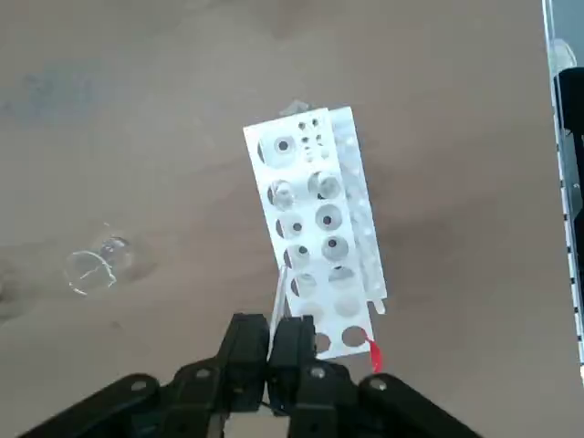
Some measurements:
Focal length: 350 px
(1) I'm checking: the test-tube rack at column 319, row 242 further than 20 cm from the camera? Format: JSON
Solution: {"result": true}
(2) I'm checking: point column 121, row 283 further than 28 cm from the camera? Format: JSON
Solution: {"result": true}
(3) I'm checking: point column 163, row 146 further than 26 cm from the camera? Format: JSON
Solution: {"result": true}
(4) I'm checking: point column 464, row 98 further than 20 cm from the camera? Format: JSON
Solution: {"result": true}
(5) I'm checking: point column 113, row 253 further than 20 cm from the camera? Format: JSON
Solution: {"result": true}
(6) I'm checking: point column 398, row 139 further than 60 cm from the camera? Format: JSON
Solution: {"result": false}
